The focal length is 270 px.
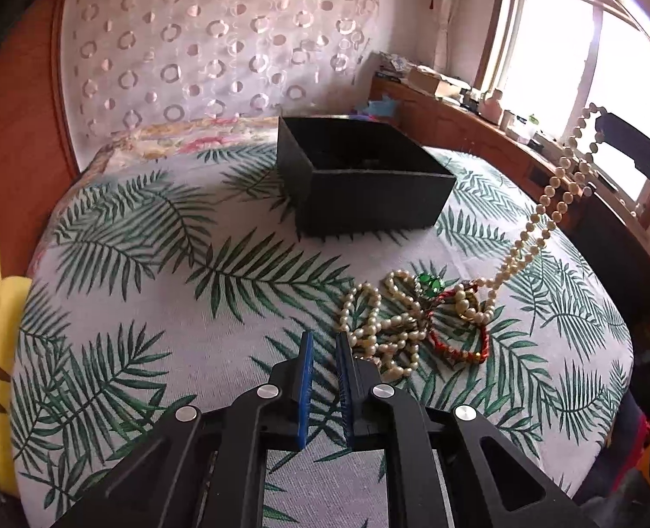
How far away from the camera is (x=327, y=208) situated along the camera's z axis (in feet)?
0.60

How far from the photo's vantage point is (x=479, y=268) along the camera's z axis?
0.21m

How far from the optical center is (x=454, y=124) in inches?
52.28

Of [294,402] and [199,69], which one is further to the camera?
[199,69]

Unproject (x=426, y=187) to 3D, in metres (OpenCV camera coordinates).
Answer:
(0.080, -0.061, 0.194)

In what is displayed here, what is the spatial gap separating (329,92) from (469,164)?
1869 mm

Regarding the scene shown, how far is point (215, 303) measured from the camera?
0.496 feet

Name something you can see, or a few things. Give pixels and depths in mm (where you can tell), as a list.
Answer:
- pearl necklace [542, 213]
- red bracelet [459, 347]
- black open box [359, 178]: 171 mm
- leaf-print cloth [152, 281]: 153 mm

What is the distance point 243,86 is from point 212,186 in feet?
6.18

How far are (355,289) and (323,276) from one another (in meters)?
0.02

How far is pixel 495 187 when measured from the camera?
13.89 inches

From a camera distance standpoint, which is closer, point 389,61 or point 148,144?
point 148,144

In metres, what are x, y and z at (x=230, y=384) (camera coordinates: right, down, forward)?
(-0.048, 0.061, 0.120)

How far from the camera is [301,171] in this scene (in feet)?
0.60

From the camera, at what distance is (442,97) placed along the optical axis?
1.39 meters

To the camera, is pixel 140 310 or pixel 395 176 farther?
pixel 395 176

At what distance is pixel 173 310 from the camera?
143 mm

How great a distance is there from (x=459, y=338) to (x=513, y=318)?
0.07 meters
